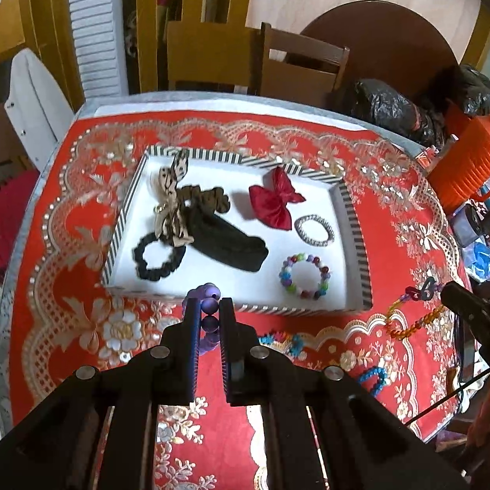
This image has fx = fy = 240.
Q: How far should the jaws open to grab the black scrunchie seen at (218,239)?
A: 47 mm
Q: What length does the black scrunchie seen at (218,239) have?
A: 102 mm
